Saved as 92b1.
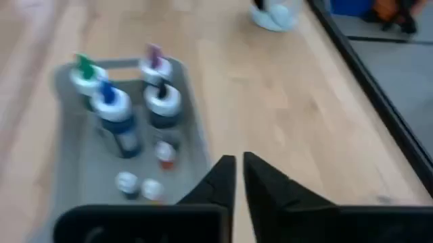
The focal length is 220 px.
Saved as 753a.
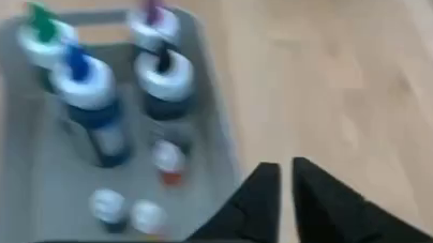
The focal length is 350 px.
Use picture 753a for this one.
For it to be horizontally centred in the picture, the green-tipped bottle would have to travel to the right.
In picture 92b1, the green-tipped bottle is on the left.
